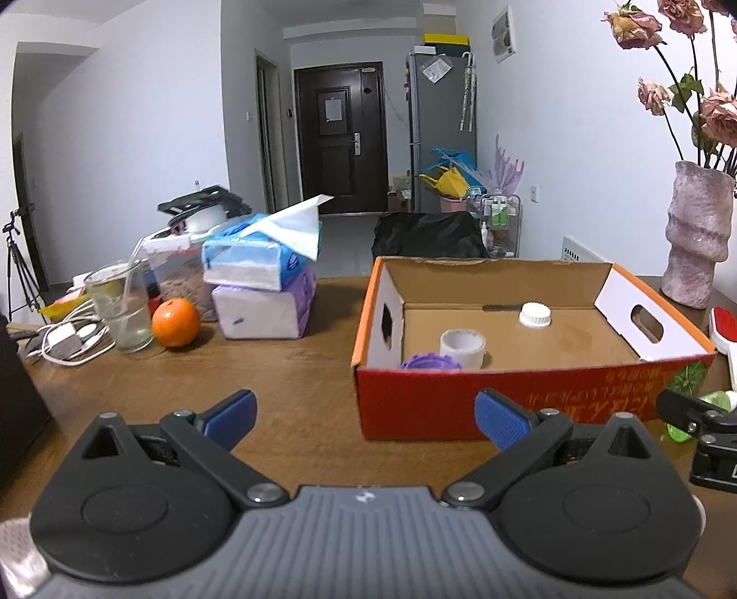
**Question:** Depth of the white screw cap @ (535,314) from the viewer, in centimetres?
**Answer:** About 38.2 centimetres

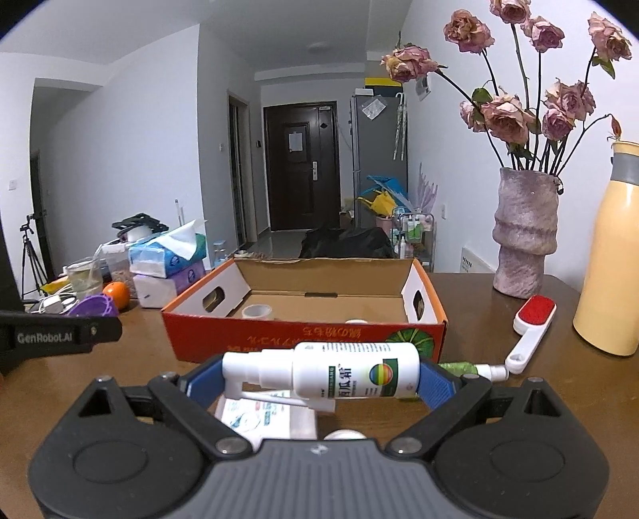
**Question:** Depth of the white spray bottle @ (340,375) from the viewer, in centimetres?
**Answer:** About 12.3 centimetres

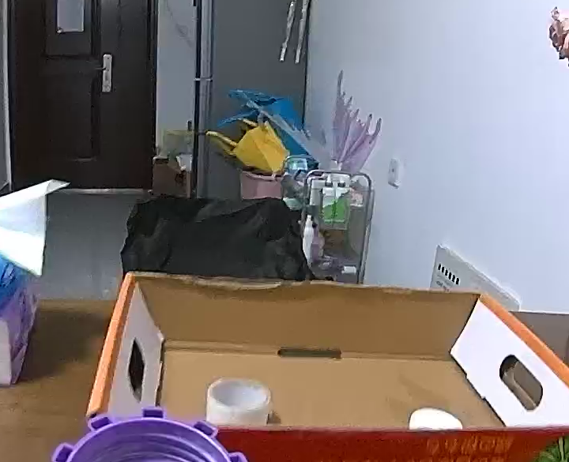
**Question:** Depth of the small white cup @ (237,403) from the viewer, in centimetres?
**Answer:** About 41.6 centimetres

